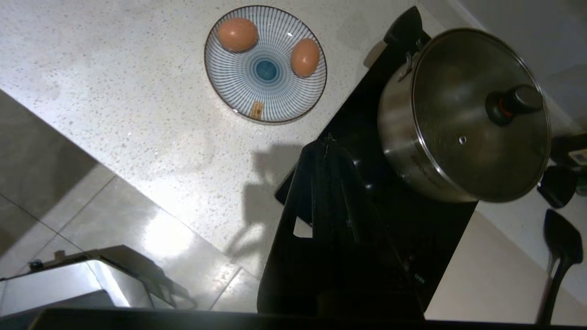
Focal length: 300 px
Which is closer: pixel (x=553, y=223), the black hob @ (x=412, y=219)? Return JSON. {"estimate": "black hob @ (x=412, y=219)"}
